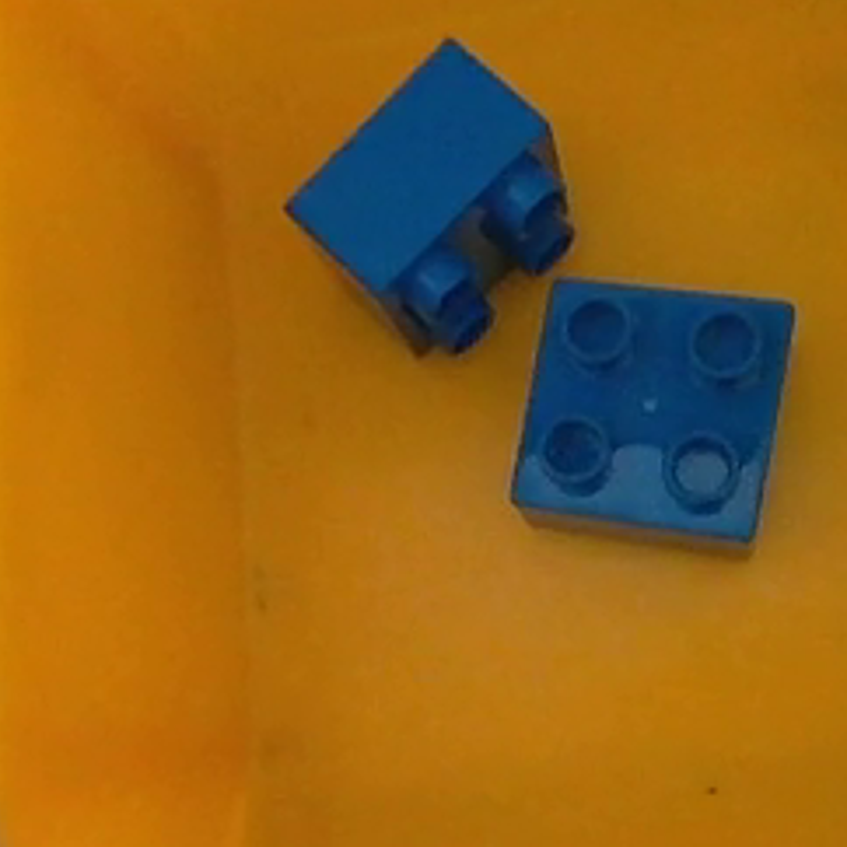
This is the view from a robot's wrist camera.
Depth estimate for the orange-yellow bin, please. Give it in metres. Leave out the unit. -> 0.20
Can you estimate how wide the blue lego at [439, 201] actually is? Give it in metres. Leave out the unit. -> 0.03
